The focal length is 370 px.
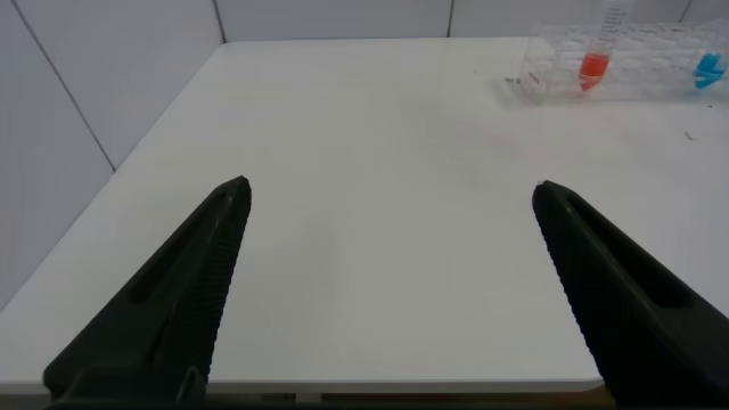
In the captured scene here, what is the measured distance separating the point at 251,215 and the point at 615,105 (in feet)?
1.451

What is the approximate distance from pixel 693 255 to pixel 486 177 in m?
0.164

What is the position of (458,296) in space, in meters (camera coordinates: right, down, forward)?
(0.071, 0.065, 0.259)

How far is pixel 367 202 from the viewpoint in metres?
0.332

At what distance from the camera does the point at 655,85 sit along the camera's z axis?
46.6 centimetres

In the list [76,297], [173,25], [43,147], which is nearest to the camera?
[76,297]

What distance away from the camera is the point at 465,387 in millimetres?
217

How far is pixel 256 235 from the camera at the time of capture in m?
0.306

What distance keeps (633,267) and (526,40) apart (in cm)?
64.4

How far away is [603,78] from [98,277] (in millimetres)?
586

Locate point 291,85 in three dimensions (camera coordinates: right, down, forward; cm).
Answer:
(-9.2, -16.3, 50.7)

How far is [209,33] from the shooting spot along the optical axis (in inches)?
22.99

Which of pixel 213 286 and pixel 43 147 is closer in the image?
pixel 213 286

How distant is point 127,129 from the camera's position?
1.289 ft

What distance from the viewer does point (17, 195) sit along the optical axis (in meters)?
0.272

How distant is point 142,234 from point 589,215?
326mm

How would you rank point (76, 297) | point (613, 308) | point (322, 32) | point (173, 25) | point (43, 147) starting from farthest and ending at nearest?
point (322, 32)
point (173, 25)
point (43, 147)
point (76, 297)
point (613, 308)

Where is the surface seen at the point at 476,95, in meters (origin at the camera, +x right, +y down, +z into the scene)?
(0.153, -0.140, 0.472)

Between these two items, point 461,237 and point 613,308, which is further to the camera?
point 461,237

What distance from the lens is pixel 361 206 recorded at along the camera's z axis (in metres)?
0.327

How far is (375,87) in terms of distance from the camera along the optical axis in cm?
49.7

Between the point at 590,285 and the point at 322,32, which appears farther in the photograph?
the point at 322,32

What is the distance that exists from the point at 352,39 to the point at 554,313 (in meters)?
0.544
